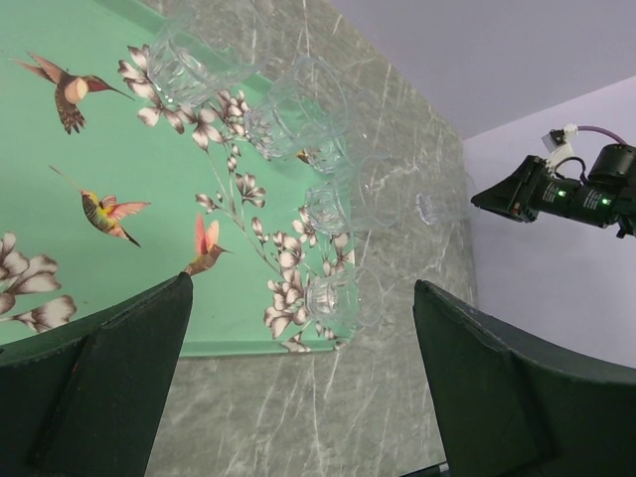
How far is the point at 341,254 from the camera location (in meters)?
0.51

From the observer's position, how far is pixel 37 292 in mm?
260

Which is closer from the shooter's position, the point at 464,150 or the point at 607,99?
the point at 607,99

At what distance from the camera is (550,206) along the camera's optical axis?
60.5 cm

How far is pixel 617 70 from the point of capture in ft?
2.51

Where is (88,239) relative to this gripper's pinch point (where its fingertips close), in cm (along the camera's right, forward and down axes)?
(-16.5, 14.1, -1.8)

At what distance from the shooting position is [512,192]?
2.118 ft

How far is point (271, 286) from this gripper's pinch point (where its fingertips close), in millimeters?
270

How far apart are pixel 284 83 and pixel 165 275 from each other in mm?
295

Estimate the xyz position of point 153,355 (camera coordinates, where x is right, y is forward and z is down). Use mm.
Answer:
(-49, 116, 34)

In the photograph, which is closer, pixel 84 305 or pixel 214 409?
pixel 84 305

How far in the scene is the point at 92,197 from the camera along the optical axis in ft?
0.98

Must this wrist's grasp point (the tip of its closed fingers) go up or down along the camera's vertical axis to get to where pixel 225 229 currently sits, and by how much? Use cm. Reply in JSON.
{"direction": "up", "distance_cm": 2.9}

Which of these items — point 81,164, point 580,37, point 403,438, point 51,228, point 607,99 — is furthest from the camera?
point 607,99

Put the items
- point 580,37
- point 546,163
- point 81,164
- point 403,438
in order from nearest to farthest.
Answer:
point 81,164
point 403,438
point 546,163
point 580,37

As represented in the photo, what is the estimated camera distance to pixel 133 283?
308mm

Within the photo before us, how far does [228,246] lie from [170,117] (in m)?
0.13

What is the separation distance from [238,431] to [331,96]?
45.8cm

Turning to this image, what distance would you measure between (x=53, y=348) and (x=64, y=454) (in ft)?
0.07

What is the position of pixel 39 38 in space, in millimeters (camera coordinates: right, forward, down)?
(-211, 293, -154)

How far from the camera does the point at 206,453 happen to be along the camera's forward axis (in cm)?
32.9

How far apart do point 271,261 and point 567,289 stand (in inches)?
25.43

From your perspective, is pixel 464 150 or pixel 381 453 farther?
pixel 464 150

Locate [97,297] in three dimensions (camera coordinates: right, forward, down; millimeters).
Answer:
(-163, 287, 42)

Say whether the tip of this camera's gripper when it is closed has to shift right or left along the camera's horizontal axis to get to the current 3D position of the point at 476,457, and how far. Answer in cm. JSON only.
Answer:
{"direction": "right", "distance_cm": 4.3}

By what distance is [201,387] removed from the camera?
0.34 metres

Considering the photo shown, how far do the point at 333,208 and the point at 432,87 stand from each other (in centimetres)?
47.9
